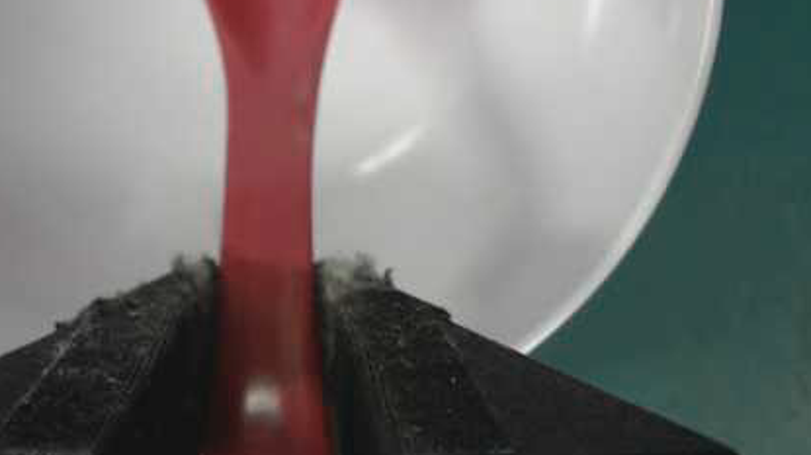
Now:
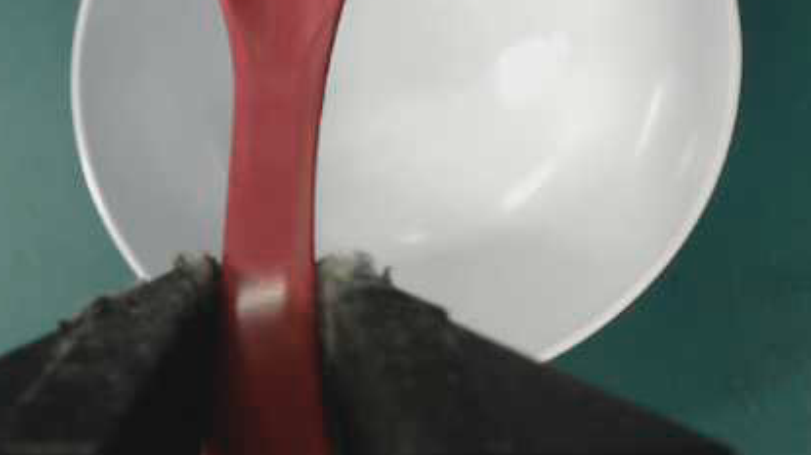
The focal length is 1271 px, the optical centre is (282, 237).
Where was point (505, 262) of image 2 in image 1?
[403, 210]
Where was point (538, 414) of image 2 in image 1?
on the gripper
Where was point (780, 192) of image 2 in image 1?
[770, 75]
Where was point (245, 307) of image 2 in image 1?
moved
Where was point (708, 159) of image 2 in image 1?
[691, 114]
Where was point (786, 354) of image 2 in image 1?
[766, 287]
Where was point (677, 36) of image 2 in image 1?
out of view
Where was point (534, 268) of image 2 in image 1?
[443, 229]
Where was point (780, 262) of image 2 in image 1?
[765, 170]
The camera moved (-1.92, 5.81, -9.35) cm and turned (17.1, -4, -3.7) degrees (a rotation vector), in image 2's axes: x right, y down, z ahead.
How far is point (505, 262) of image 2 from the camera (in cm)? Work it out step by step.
Same point in image 1: (403, 210)
Lens distortion: small
With the camera's turn undone = (403, 210) rotated by (-17.1, 4, 3.7) degrees = (490, 612)
Disparity in y = 612 - 262 = 350 px
Pixels from centre = 612 - 237 = 375 px
Depth = (focal length * move down - pixels from centre * move ahead) / disparity = (1271 * 5.81 - 375 * (-9.35)) / 350 = (7384.51 - (-3506.25)) / 350 = 10890.76 / 350 = 31.1 cm
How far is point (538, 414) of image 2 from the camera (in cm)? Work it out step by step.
Same point in image 1: it moves with the camera, so can't triangulate
Estimated depth ~ 9.4 cm
